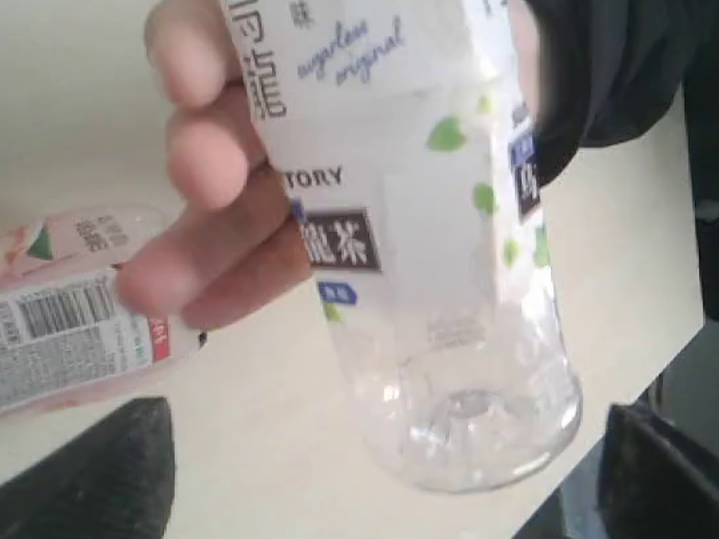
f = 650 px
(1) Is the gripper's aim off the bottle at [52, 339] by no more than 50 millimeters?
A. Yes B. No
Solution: B
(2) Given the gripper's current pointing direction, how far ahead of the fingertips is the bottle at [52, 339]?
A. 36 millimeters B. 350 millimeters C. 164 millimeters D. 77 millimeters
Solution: D
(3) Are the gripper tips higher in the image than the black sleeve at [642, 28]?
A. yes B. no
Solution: B
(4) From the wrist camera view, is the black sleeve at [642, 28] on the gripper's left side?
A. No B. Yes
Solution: A
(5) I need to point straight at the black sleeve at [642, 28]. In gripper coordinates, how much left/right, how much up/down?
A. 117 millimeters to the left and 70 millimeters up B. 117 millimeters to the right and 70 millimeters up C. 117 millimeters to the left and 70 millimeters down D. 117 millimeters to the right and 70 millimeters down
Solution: B
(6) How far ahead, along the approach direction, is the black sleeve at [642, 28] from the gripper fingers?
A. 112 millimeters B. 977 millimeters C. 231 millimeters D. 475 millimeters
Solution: C
